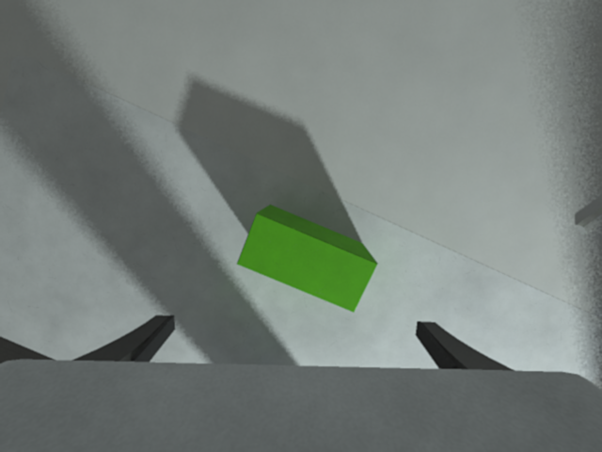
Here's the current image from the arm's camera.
> I'd like the distance from the camera to point (137, 129). Use metres. Round it.
about 0.28 m
> How far back from the lens is point (569, 269) in metres? Round it.
about 0.28 m
> Check whether the distance from the camera to point (59, 137) is below 0.5 m. (yes/no)
yes
> Check if the block at (308, 257) is closer to camera than point (598, 254). (yes/no)
yes
